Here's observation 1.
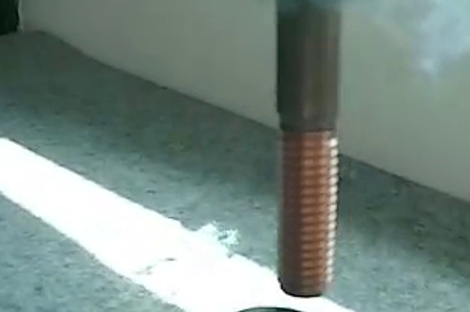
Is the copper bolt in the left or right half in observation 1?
Right.
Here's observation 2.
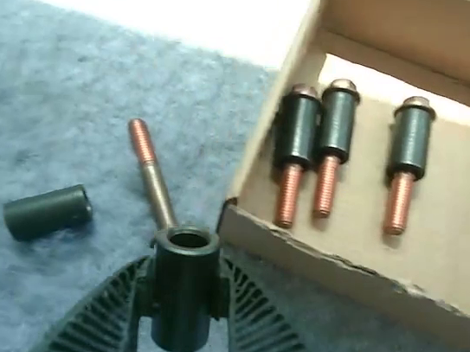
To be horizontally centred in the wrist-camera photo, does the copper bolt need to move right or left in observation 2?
Left.
